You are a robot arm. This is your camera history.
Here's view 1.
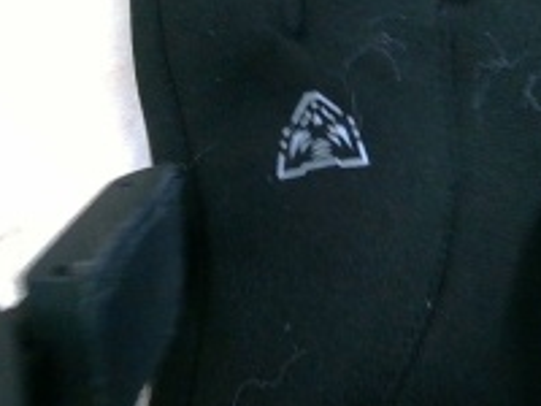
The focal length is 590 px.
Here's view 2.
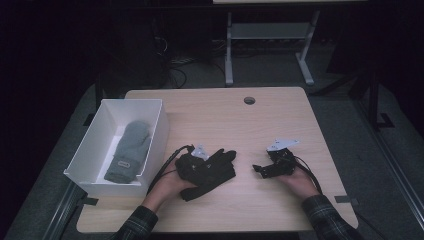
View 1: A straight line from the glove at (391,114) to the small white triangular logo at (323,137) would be 1 centimetre long.
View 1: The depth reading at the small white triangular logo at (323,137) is 9 centimetres.
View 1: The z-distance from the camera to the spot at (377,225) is 9 centimetres.
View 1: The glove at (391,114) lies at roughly 9 centimetres from the camera.
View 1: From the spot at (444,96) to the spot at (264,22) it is 3 centimetres.
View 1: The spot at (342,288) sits 9 centimetres from the camera.
